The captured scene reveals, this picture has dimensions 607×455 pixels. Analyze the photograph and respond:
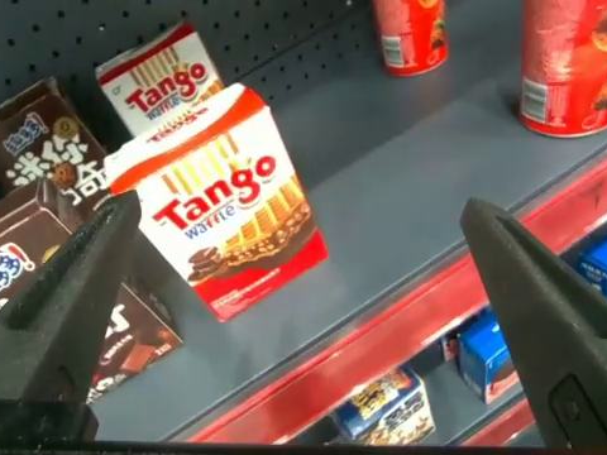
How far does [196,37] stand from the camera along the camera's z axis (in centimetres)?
36.7

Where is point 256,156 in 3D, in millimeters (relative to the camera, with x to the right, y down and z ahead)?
(-28, -41, 239)

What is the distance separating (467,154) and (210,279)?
23.4 cm

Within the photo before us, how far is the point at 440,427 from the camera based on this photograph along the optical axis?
58.4 centimetres

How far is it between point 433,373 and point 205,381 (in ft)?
1.466

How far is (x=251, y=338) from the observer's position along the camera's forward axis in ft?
0.973

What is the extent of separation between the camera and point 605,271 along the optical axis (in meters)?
0.546

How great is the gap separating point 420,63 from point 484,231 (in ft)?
1.260

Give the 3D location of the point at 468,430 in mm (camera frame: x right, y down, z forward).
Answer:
(220, 274, 578)

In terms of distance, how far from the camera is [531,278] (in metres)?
0.093

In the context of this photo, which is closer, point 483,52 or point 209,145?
point 209,145

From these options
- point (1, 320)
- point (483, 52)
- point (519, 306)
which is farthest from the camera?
point (483, 52)

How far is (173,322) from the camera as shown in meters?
0.317

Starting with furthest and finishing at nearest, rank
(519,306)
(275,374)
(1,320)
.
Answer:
(275,374) → (519,306) → (1,320)

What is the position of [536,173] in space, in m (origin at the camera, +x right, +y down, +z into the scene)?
(0.173, -0.040, 0.328)

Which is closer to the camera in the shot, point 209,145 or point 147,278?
point 209,145

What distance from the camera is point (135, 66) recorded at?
0.353 m

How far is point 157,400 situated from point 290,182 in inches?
7.04

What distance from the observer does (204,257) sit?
263 mm

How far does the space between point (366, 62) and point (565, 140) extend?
0.811 ft

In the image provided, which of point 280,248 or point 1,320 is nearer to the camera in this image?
point 1,320

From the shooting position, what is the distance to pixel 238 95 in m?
0.241

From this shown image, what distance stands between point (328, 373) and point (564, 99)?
0.261 meters
